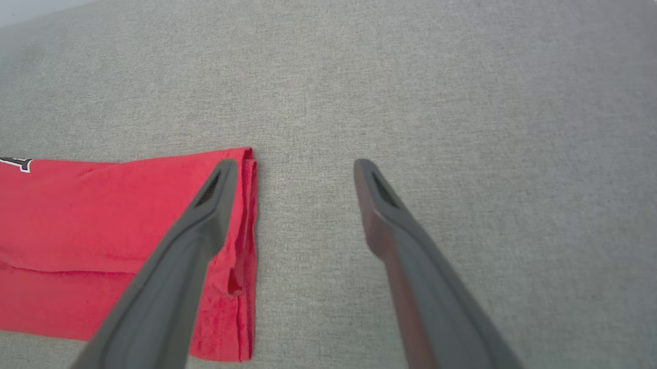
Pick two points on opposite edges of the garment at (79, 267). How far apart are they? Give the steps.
Actual span ≈ 14.6 cm
Edges: (78, 339), (81, 162)
Span in pixels = √((81 − 78)² + (339 − 162)²) = 177 px
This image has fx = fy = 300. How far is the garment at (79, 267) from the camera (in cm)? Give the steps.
Distance from the camera = focal length × actual span ÷ span in pixels = 300 × 14.6 ÷ 177 = 24.7 cm
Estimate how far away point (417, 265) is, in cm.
6.8
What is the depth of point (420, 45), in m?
0.26
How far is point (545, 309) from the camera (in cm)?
16.7
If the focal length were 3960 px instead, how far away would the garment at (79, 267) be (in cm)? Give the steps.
Distance from the camera = focal length × actual span ÷ span in pixels = 3960 × 14.6 ÷ 177 = 326.6 cm
